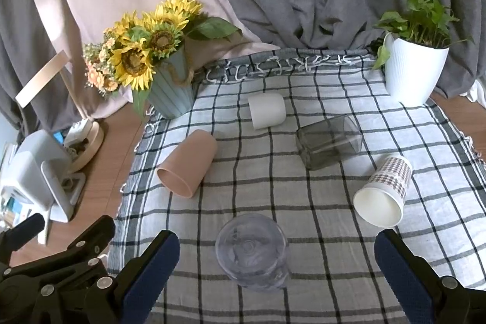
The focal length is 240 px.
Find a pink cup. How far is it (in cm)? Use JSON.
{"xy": [186, 167], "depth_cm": 34.7}
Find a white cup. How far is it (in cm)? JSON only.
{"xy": [379, 202], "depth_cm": 30.3}
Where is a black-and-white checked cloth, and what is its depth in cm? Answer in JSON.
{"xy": [338, 301], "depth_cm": 25.3}
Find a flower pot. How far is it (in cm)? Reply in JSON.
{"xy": [413, 69], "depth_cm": 37.5}
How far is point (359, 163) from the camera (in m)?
0.38
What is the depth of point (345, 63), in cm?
55.2
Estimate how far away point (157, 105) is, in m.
0.48
